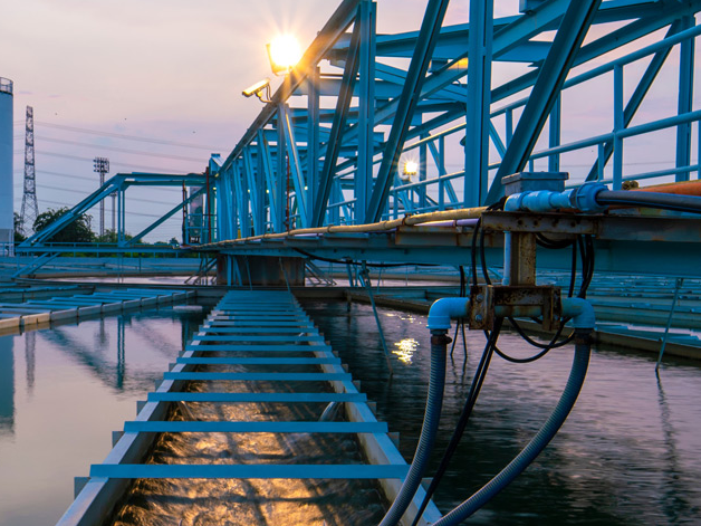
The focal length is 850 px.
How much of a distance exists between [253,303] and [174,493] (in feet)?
38.9

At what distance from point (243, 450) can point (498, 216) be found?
5.38 m

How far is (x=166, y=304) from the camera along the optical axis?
90.2 ft

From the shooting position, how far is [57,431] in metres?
8.37

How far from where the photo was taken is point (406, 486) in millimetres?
2038

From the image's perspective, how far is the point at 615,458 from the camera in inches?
288

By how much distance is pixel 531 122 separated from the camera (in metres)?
4.55

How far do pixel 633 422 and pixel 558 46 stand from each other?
577 cm

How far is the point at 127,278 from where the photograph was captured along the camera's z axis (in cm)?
3456

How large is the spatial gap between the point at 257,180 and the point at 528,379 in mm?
9064

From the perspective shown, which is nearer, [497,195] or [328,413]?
[497,195]

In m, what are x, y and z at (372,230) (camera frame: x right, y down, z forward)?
(0.12, -0.21, 6.01)

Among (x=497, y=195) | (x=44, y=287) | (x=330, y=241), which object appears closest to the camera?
(x=497, y=195)

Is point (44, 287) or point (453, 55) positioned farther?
point (44, 287)

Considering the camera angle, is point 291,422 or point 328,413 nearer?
point 291,422

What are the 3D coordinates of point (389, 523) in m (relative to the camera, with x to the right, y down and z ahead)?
(0.09, 0.68, 2.21)

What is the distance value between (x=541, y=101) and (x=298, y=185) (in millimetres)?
6320

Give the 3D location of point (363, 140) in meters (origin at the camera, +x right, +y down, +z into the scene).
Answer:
(0.08, -1.20, 8.57)

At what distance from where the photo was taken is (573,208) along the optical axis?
7.49 ft

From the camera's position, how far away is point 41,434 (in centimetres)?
819

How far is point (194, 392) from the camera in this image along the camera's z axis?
718 centimetres

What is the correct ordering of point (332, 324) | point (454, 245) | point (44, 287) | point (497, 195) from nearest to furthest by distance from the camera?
point (497, 195) < point (454, 245) < point (332, 324) < point (44, 287)

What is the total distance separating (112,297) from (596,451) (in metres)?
22.4
